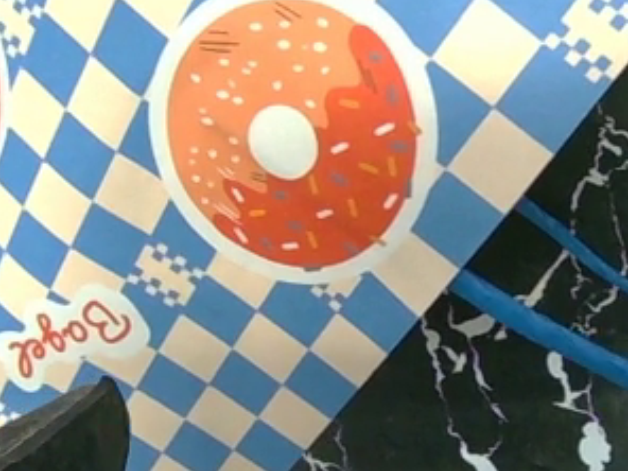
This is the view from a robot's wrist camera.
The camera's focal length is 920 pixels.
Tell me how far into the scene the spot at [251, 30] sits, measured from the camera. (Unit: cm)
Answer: ~14.6cm.
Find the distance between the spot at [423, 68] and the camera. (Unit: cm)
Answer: ~13.8cm.
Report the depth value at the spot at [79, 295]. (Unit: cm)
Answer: ~18.0cm.
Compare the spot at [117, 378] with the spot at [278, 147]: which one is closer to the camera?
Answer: The spot at [278, 147].
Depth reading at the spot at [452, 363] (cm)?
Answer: ~25.4cm.
